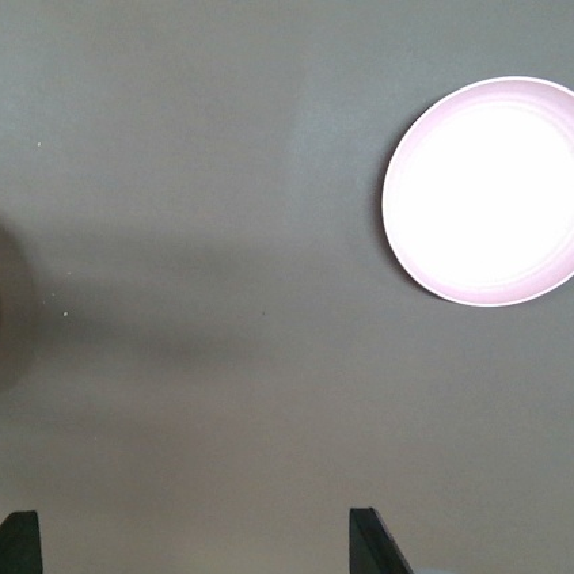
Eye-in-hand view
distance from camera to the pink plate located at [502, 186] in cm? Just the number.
47.6
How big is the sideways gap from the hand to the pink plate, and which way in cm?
right: 26.3
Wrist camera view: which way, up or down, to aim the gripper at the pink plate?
up
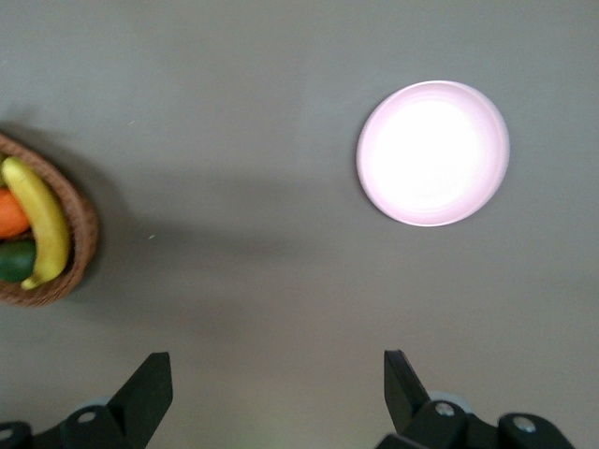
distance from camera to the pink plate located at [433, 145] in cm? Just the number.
51.1
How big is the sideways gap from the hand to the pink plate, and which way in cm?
right: 20.1
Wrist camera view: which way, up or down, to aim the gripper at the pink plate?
up
